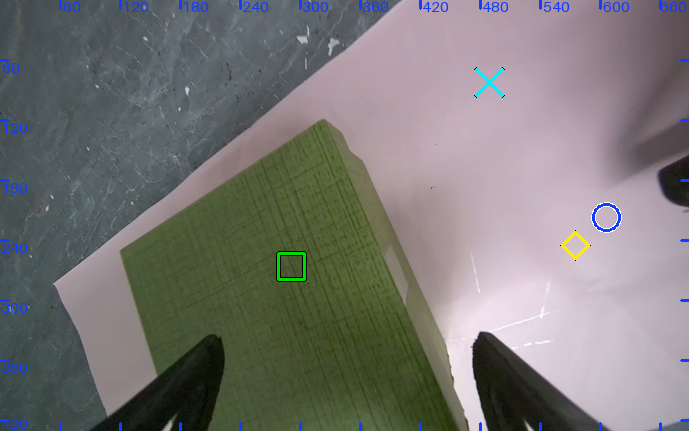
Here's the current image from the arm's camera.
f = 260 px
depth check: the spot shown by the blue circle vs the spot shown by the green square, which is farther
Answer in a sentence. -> It would be the spot shown by the blue circle.
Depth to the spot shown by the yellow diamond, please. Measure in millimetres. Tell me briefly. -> About 140mm from the camera.
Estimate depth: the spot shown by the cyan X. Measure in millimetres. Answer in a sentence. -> The spot shown by the cyan X sits about 149mm away.
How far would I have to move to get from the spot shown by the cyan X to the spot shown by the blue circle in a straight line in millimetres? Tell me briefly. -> ~94mm
